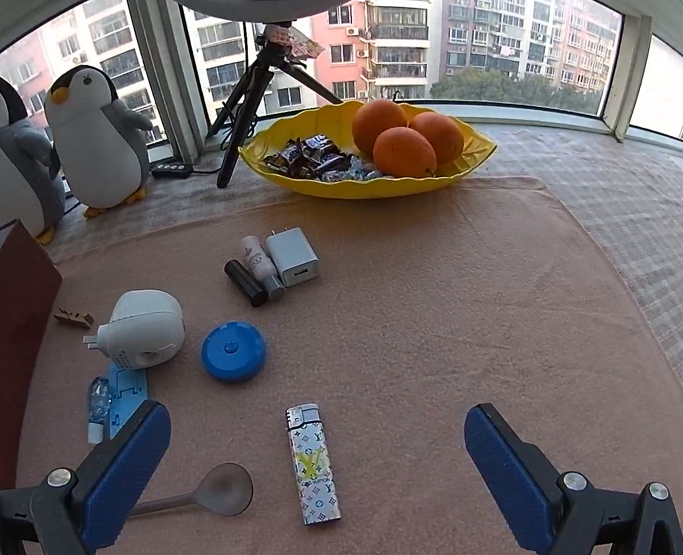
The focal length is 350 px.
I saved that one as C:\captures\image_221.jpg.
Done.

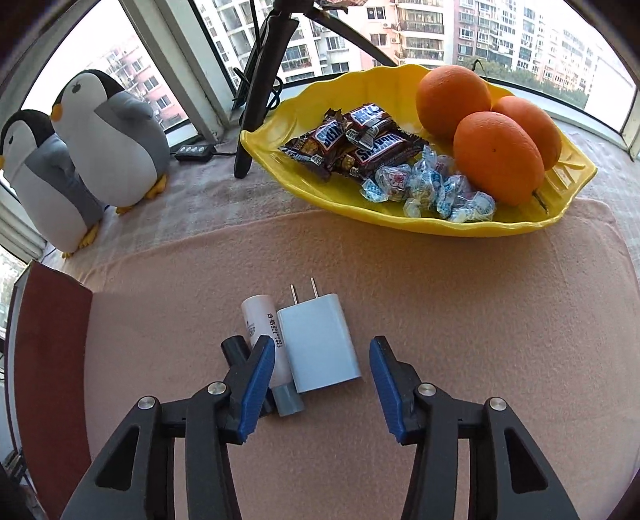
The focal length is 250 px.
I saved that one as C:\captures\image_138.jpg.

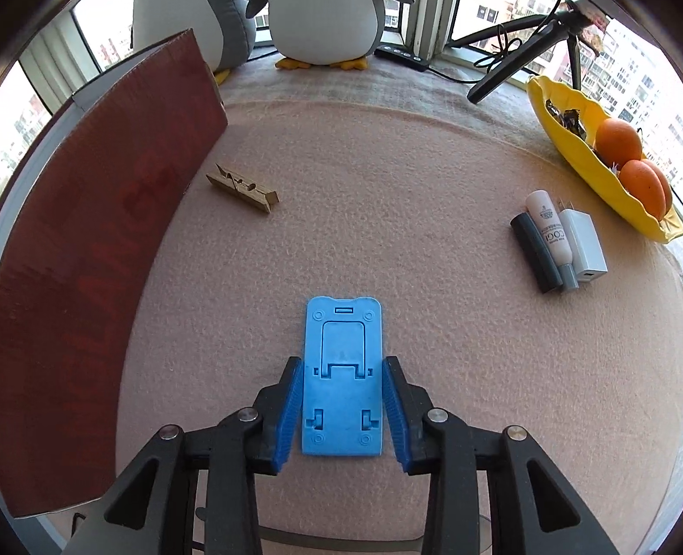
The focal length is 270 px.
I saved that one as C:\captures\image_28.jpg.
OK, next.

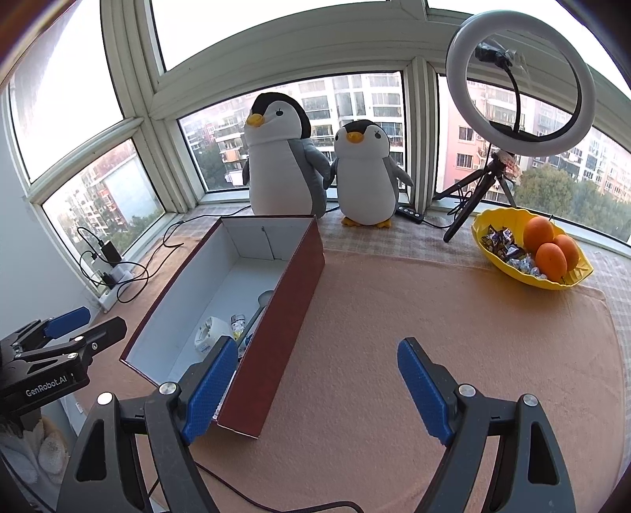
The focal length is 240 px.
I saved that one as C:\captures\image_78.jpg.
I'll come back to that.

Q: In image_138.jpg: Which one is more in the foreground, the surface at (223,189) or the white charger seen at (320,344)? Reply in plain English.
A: The white charger seen at (320,344) is the nearer one.
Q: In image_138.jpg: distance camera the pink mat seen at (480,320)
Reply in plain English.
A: Maybe 0.129 meters.
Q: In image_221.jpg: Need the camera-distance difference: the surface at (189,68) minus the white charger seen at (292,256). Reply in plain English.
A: By about 0.098 meters.
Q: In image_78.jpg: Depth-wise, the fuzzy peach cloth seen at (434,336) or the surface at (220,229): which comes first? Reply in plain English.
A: Should be the fuzzy peach cloth seen at (434,336).
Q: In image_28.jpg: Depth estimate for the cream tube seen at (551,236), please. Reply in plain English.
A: 0.132 meters or so.
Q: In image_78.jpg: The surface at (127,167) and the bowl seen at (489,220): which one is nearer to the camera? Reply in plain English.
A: That's the bowl seen at (489,220).
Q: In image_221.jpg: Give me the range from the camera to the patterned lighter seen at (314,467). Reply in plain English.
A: 0.194 meters, roughly.
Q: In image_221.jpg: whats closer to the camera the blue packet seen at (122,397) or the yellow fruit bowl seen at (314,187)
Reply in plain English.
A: The blue packet, I think.
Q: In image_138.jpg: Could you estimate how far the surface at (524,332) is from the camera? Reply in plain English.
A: About 0.118 meters from the camera.
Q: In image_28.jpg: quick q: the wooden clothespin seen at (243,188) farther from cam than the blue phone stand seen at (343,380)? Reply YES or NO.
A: YES
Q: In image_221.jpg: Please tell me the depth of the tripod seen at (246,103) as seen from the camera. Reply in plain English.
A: I'd say 0.374 meters.
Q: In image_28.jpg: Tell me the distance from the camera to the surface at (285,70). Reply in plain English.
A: Roughly 0.235 meters.
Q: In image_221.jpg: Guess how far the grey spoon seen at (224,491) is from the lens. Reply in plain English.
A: Depth: 0.183 meters.
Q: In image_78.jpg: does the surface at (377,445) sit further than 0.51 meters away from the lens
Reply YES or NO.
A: NO
